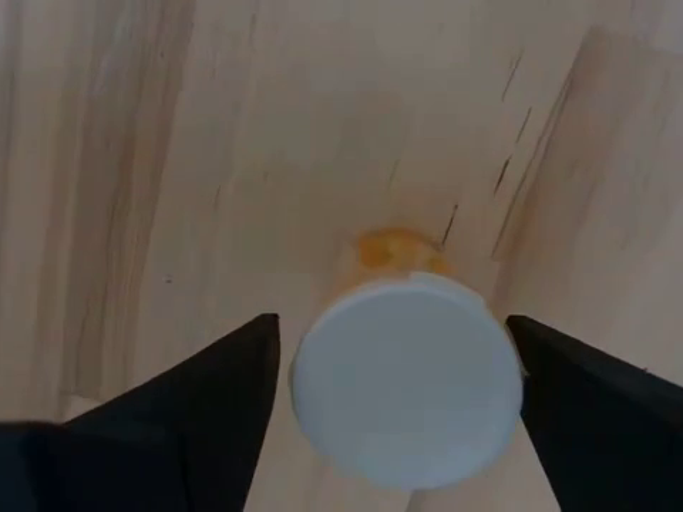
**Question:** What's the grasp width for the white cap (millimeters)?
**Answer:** 43

